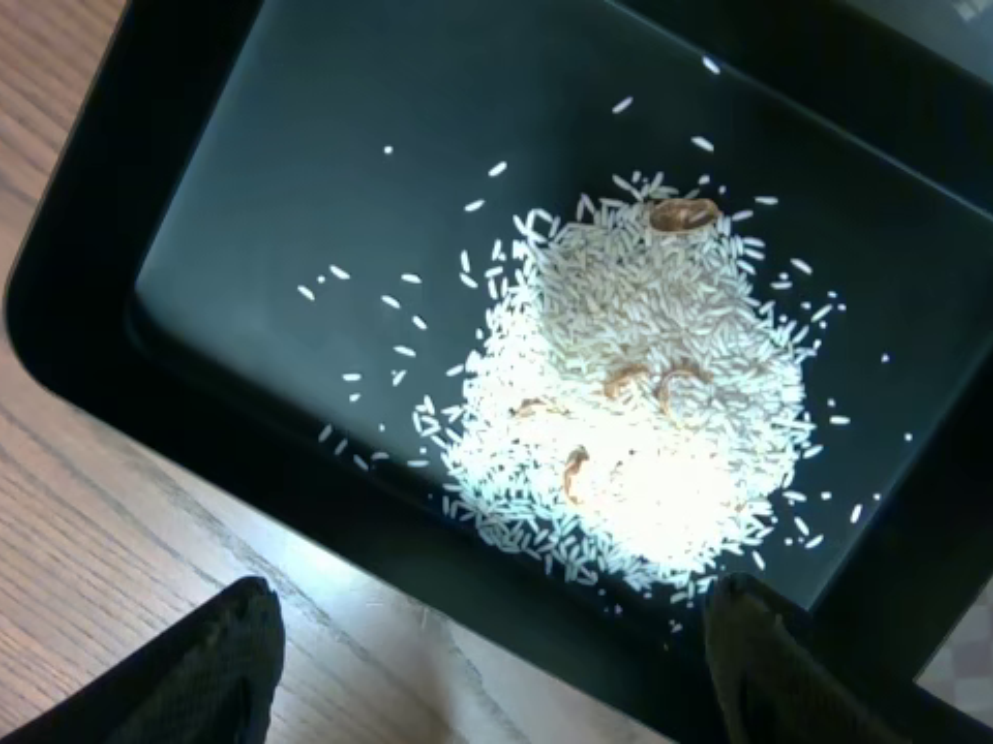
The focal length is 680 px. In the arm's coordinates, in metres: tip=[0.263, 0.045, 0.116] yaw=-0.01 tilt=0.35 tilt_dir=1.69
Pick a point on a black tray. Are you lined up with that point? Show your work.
Black tray: at (185, 344)
Where the gripper would land: (503, 435)
Error right in the image: about -0.106 m
Error up in the image: about 0.028 m
Image right, in the arm's axes = (cos(yaw), sin(yaw)) = (cos(-0.01), sin(-0.01)) = (1.000, -0.010)
Image up, in the arm's axes = (-sin(yaw), cos(yaw)) = (0.010, 1.000)
Move = error right * image right + error up * image up = -0.106 * (1.000, -0.010) + 0.028 * (0.010, 1.000) = (-0.106, 0.029) m
Target = tip + move = (0.263, 0.045) + (-0.106, 0.029) = (0.157, 0.074) m
Length of the move = sqrt((-0.106)^2 + 0.029^2) = 0.110 m
Lined up (within 0.02 m)? 0.110 >= 0.02, so no
